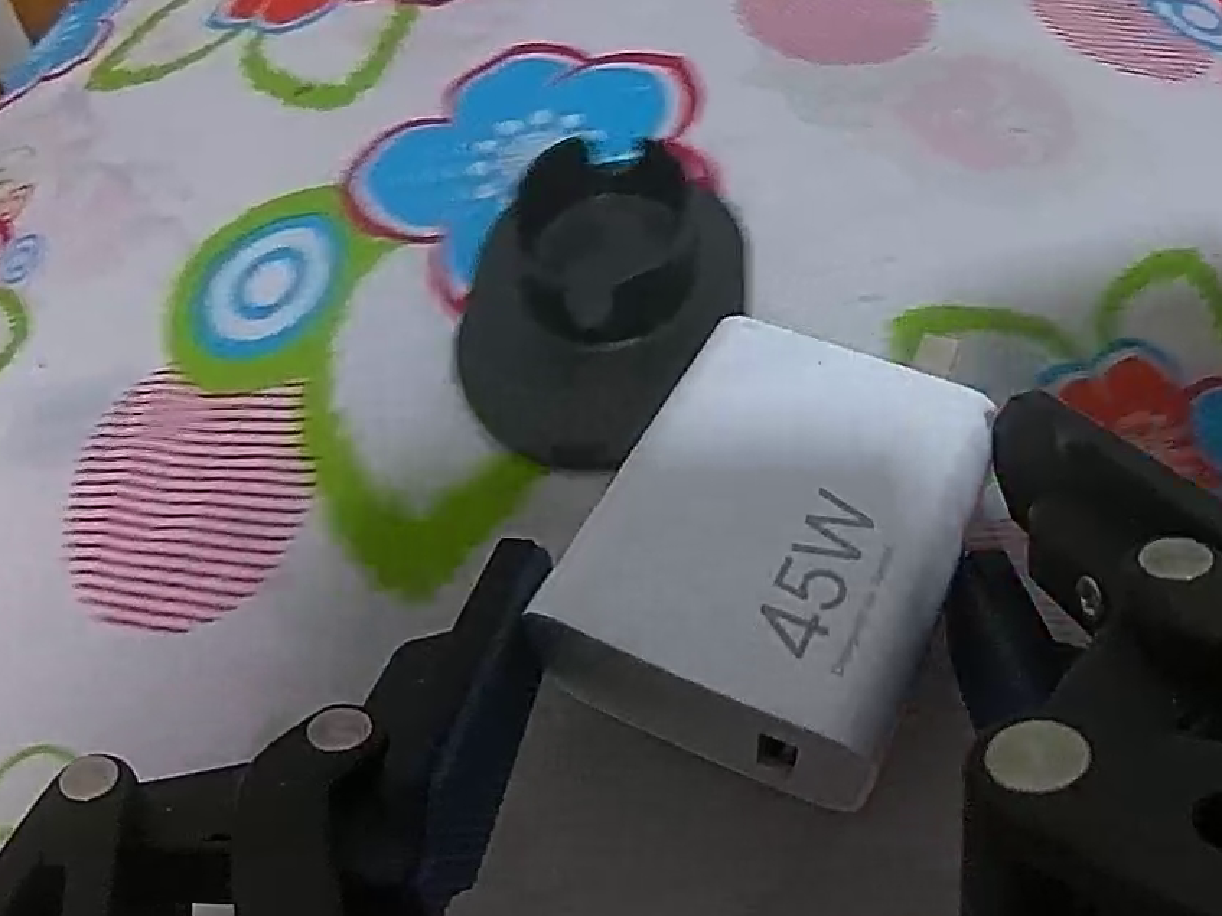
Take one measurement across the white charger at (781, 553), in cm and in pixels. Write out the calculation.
Real size ≈ 4.3 cm
Endpoints: (609, 488), (937, 613)
Size in pixels = √((937 − 609)² + (613 − 488)²) = 351 px
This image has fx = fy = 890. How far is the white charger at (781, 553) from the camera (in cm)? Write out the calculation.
Depth = focal length × real size ÷ size in pixels = 890 × 4.3 ÷ 351 = 10.9 cm
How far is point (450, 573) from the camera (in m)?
0.133
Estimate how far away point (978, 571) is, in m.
0.103
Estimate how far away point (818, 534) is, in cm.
10.5
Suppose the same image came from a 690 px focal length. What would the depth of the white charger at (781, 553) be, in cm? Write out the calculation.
Depth = focal length × real size ÷ size in pixels = 690 × 4.3 ÷ 351 = 8.5 cm
